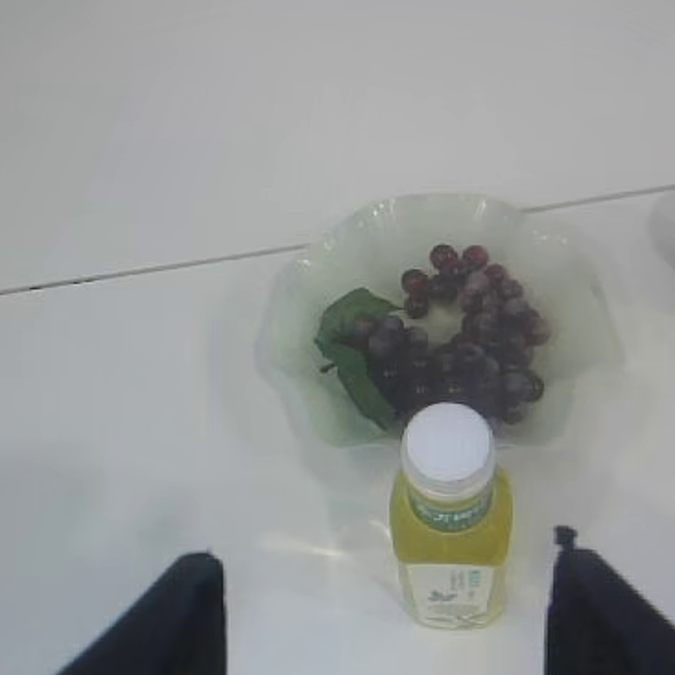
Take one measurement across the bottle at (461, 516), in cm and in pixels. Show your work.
Real span: about 5.8 cm
Opposite edges: (391, 516), (511, 516)
Apparent span = 511 - 391 = 120 px
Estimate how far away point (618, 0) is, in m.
0.815
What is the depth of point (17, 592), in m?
0.590
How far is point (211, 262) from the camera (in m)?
0.711
